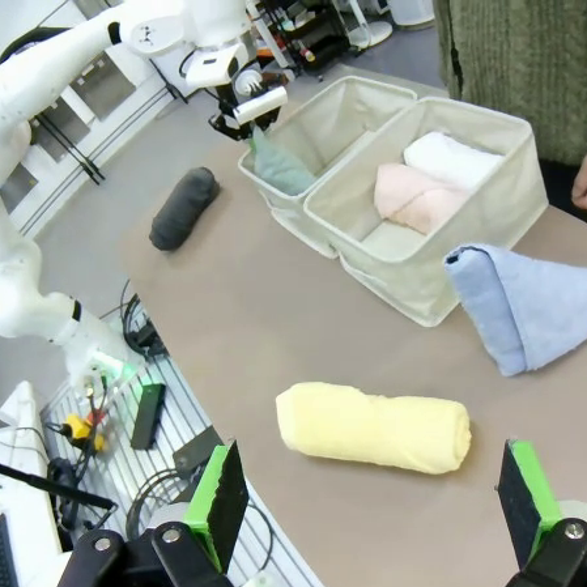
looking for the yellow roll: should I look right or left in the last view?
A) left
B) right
B)
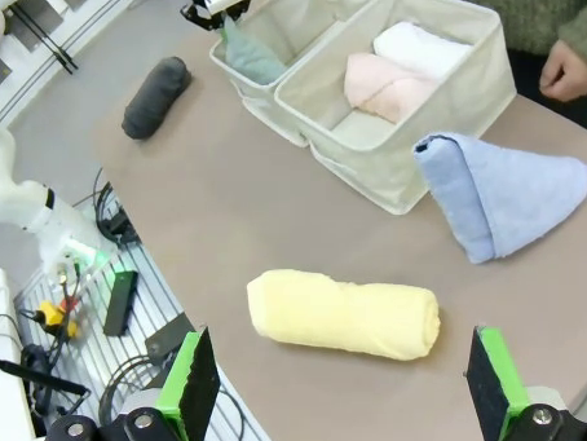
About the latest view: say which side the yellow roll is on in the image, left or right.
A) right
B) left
A)
